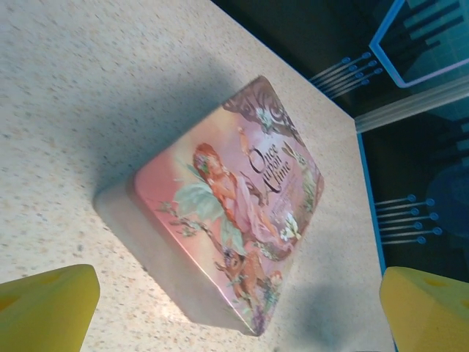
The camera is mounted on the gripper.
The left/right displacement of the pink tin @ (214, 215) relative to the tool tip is two centimetres left.
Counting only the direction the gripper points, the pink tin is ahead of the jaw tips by thirteen centimetres.
